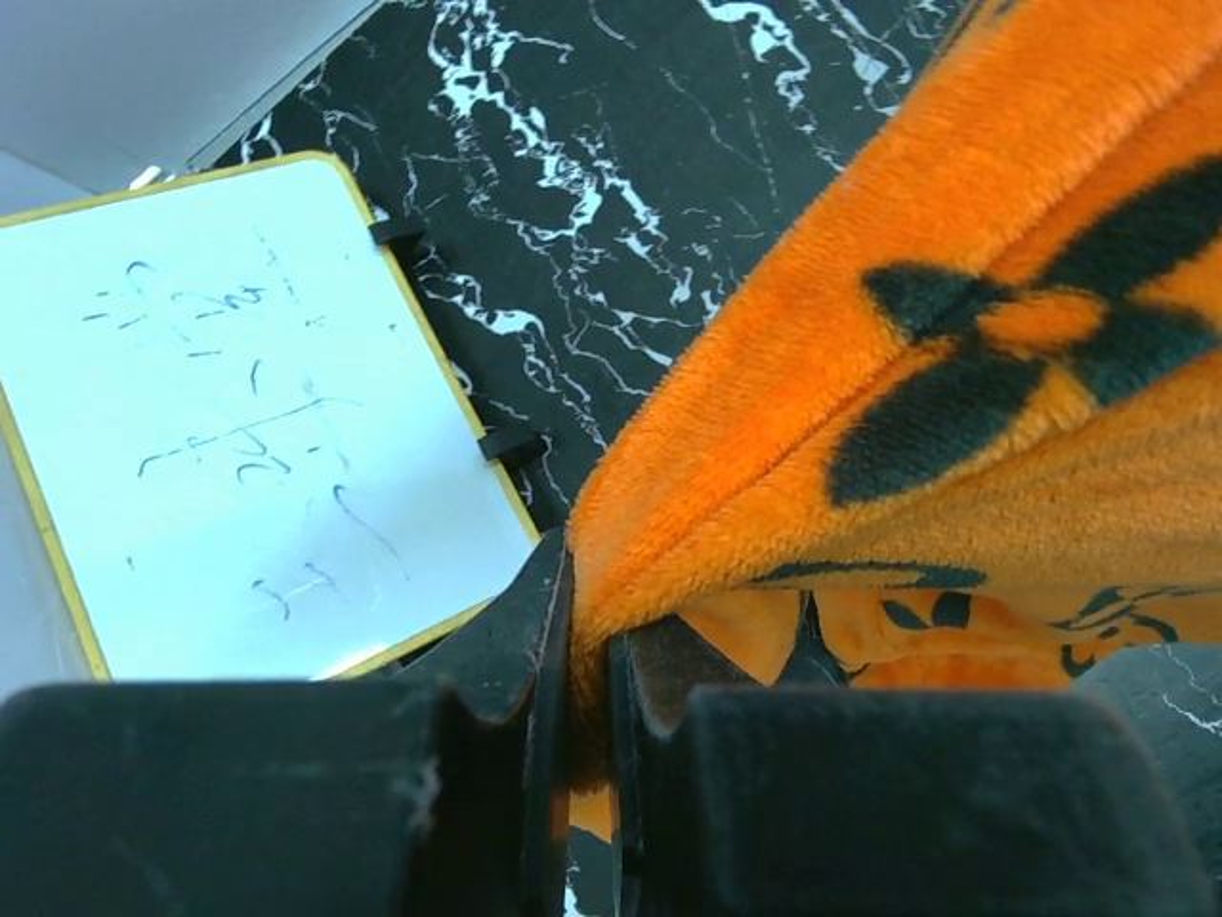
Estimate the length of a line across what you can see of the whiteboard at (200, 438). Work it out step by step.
Actual size ≈ 20.3 cm
Edge pixels: (42, 500), (435, 348)
Size in the image = √((435 - 42)² + (500 - 348)²) = 421 px
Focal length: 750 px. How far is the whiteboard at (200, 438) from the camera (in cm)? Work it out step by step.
Distance from the camera = focal length × actual size / size in the image = 750 × 20.3 / 421 = 36.2 cm
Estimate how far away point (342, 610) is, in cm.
36.5
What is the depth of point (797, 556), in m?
0.102
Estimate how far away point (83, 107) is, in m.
0.460
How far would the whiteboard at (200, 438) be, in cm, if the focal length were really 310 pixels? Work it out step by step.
Distance from the camera = focal length × actual size / size in the image = 310 × 20.3 / 421 = 14.9 cm
